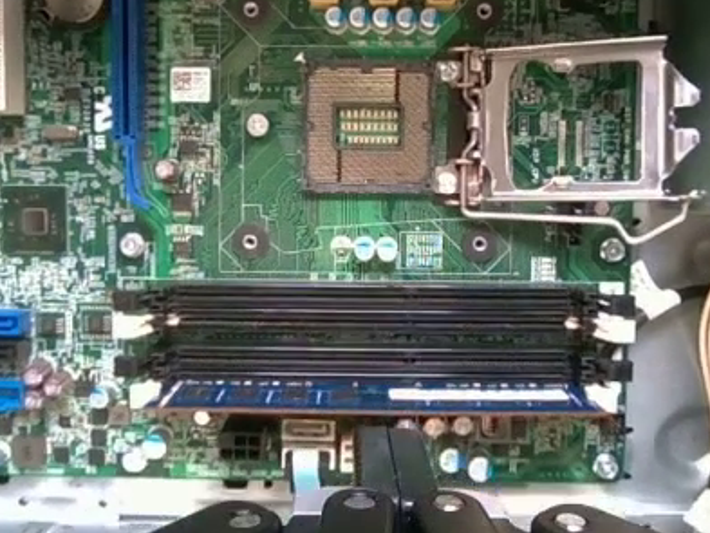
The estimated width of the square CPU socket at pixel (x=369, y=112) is 40 mm.
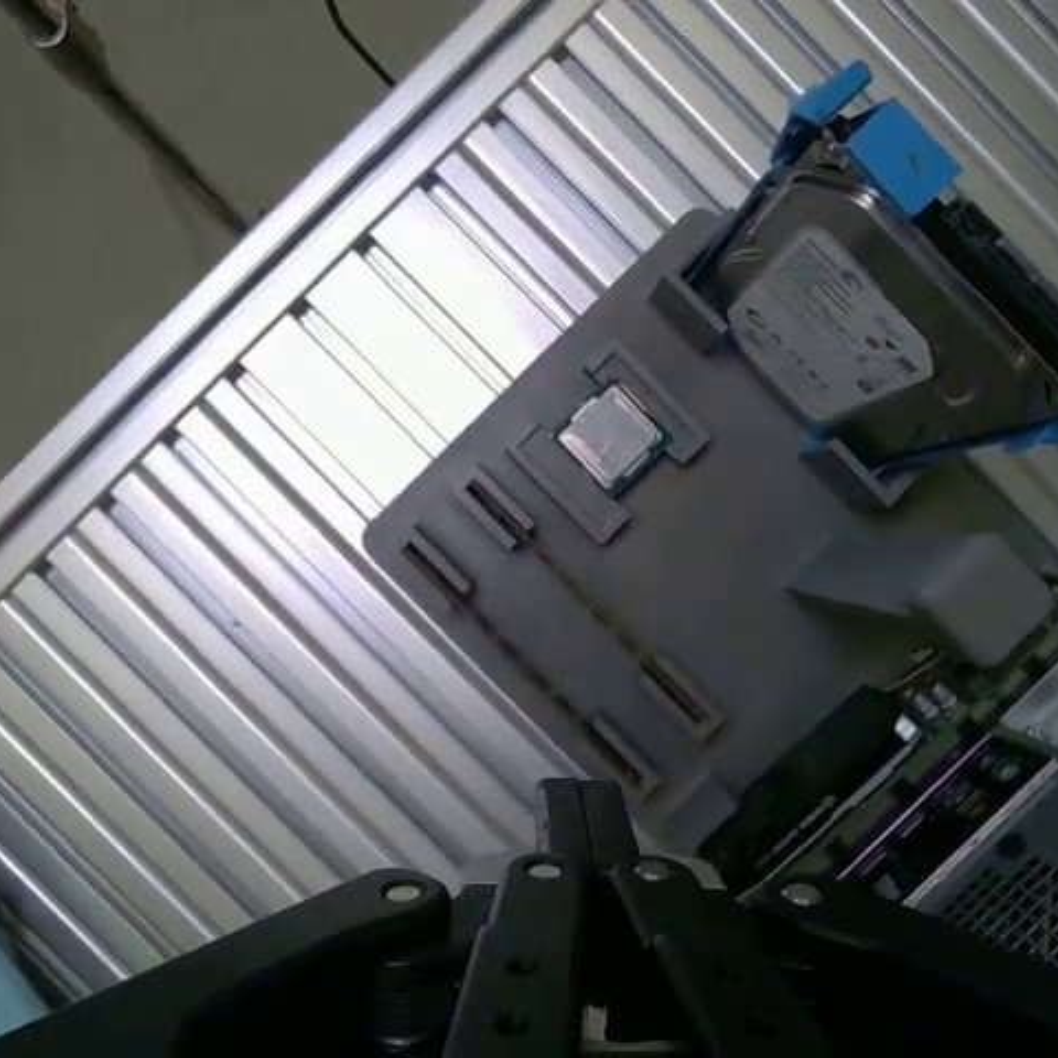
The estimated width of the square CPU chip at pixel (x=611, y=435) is 35 mm.
